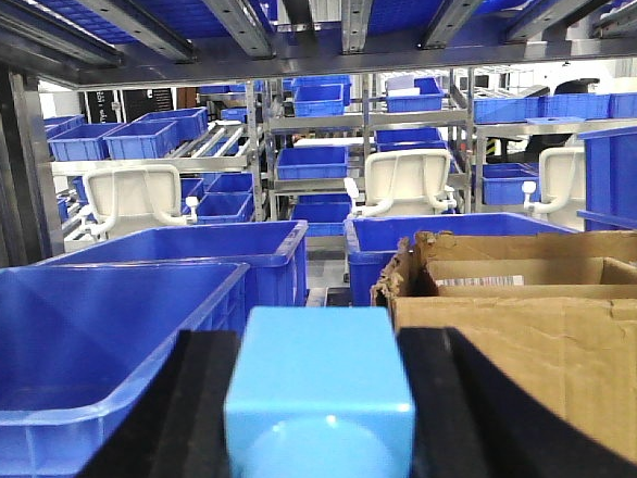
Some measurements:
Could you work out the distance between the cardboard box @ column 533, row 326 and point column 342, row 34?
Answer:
It comes to 61.5 cm.
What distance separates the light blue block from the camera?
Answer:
Roughly 9.1 cm from the viewpoint.
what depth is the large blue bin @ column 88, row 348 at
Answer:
Around 67.8 cm.
